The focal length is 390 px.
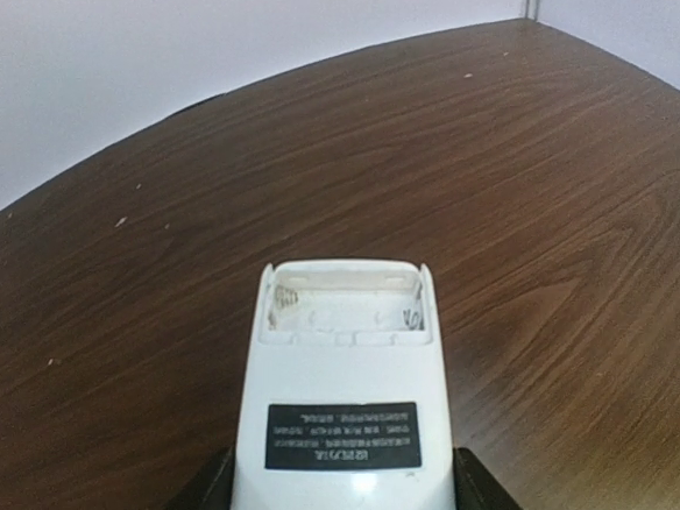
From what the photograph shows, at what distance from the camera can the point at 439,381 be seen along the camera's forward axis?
0.315 feet

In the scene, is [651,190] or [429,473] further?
[651,190]

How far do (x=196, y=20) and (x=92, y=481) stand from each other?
491 mm

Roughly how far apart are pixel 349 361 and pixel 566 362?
0.524ft

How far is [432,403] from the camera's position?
9.1 cm

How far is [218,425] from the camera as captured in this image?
0.632 ft

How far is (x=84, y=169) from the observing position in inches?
15.71

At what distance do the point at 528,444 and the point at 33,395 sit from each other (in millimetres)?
318

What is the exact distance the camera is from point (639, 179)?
28.5 cm

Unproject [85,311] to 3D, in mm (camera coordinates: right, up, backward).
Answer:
(-194, -42, -254)

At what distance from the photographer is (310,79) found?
459mm

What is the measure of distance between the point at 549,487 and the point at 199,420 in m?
0.187

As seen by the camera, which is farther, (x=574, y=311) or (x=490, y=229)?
(x=490, y=229)

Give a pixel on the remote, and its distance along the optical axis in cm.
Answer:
(345, 408), 9.1 cm

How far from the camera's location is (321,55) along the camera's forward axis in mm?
527

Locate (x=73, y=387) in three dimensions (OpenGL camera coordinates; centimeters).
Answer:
(-18.0, -8.8, -21.3)

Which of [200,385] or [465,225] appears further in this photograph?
[465,225]

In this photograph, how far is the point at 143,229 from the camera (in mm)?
306
